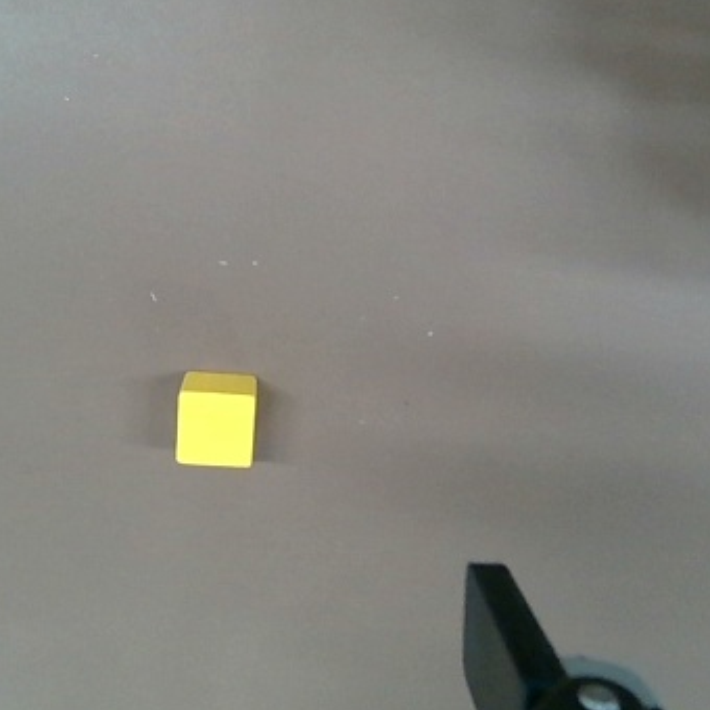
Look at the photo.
fingertips → the yellow block at [216, 401] (m) ... 0.364
